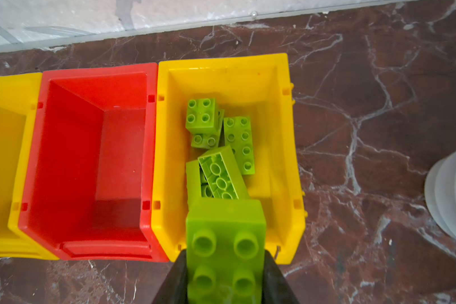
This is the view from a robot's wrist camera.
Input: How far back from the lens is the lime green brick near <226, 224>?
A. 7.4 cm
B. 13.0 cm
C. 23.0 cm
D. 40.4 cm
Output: A
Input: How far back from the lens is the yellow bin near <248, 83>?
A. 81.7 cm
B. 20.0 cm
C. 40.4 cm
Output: B
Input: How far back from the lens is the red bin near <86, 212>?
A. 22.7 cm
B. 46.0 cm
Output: A
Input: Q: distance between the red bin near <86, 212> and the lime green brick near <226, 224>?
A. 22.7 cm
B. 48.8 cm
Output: A
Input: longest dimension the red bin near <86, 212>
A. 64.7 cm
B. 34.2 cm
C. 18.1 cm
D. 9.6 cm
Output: C
